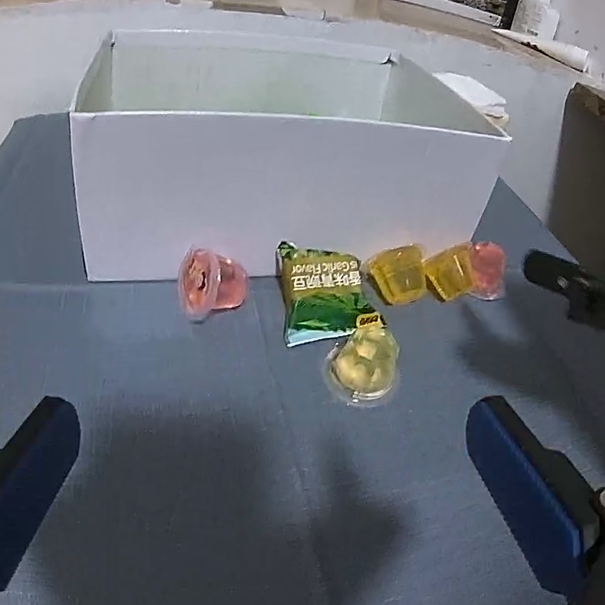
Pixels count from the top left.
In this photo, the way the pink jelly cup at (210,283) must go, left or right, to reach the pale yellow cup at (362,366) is right.
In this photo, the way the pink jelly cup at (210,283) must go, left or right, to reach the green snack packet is right.
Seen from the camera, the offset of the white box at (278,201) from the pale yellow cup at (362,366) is 0.048 meters left, 0.096 meters up and 0.025 meters forward.
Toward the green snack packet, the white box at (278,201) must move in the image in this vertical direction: down.
